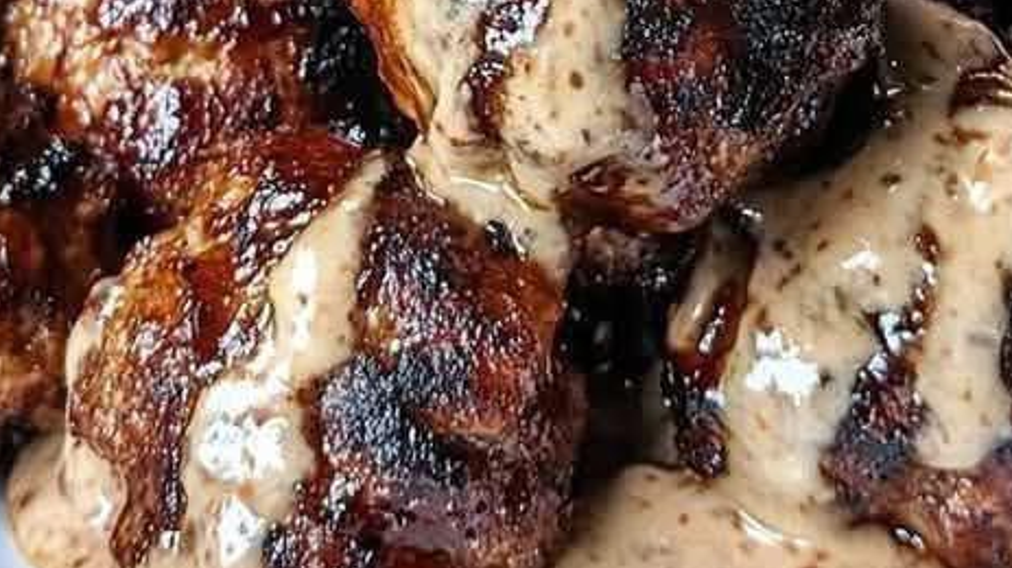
What is the depth value of the grilled meatball @ (945, 324)? (in m) Tell me briefly.
About 0.312 meters.
